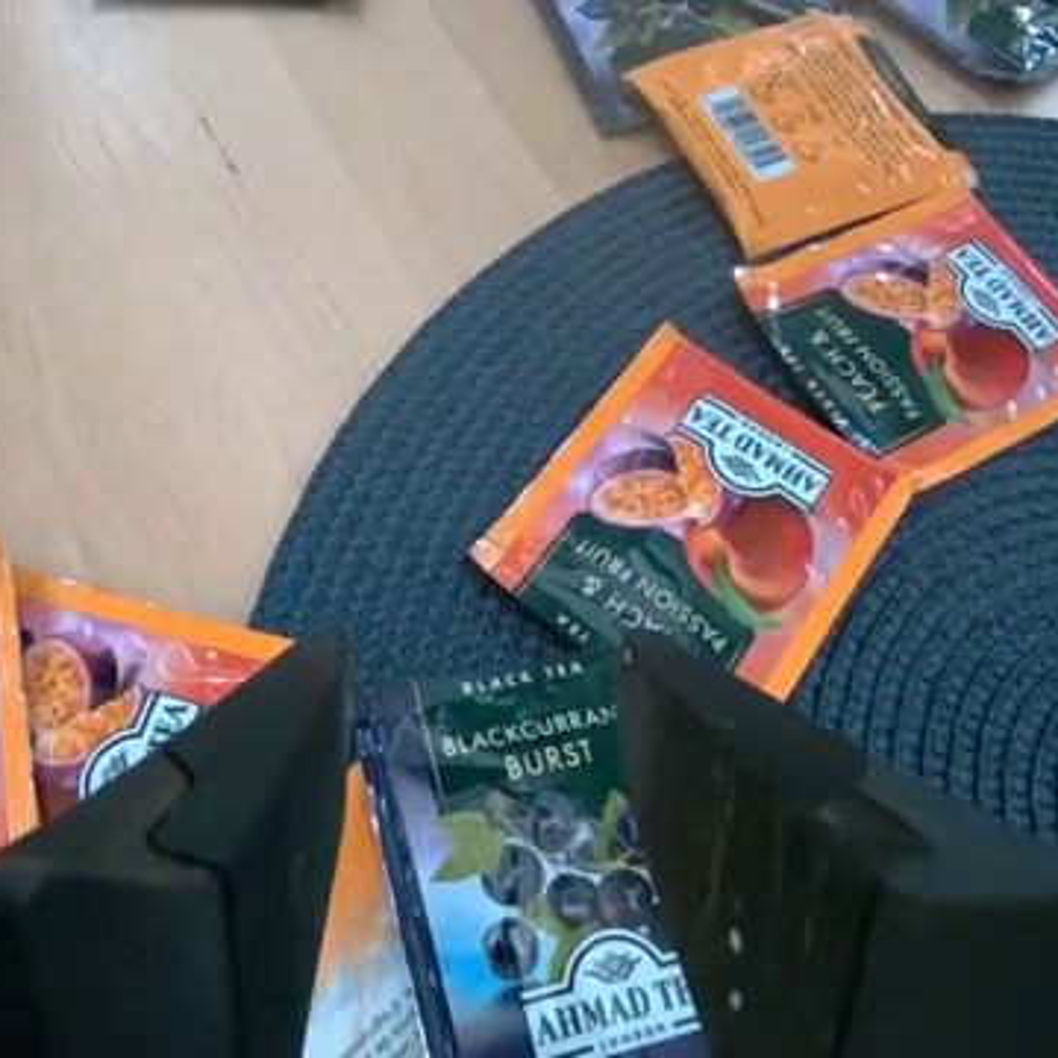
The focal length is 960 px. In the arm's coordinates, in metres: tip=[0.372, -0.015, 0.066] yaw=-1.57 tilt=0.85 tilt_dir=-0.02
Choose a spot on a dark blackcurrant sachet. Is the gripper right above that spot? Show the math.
Dark blackcurrant sachet: pixel (512, 809)
Where the gripper would land: (453, 802)
Gap right in the picture ≈ 0.010 m
Gap up in the picture ≈ -0.001 m
Picture right, in the arm's axes = (cos(yaw), sin(yaw)) = (cos(-1.57), sin(-1.57)) = (0.001, -1.000)
Picture up, in the arm's axes = (-sin(yaw), cos(yaw)) = (1.000, 0.001)
Move = gap right × picture right + gap up × picture up = 0.010 × (0.001, -1.000) + (-0.001) × (1.000, 0.001) = (-0.001, -0.010) m
New position = tip + move = (0.372, -0.015) + (-0.001, -0.010) = (0.371, -0.025) m
Length of the move = √((-0.001)² + (-0.010)²) = 0.010 m
Lined up (within 0.02 m)? 0.010 < 0.02, so yes
